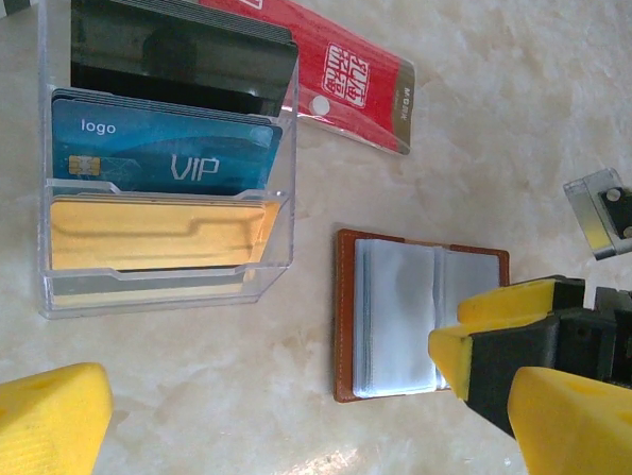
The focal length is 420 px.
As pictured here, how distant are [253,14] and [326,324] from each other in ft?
0.627

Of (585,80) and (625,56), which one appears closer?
(585,80)

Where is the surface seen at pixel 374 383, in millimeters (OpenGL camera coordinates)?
(35, -88, -253)

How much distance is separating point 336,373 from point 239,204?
12.2 cm

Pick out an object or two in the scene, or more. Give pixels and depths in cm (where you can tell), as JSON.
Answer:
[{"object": "card holder", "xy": [420, 316], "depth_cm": 28.2}, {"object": "clear rack", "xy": [133, 294]}]

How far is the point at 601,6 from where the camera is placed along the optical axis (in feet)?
1.661

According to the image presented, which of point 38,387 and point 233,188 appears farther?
point 233,188

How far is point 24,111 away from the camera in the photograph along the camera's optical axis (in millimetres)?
187

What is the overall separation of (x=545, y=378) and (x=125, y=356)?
180mm

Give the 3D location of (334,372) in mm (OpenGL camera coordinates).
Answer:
(11, -82, -254)

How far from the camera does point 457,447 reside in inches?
11.72

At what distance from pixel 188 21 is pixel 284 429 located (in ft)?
0.681

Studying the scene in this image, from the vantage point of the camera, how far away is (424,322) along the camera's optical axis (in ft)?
0.930

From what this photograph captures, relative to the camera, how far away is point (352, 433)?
0.256 metres

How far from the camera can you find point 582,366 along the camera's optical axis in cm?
18.3

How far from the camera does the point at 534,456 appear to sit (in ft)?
0.284

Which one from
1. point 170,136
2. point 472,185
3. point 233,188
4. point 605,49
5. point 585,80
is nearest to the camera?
point 170,136

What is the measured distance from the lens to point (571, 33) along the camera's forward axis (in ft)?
1.512
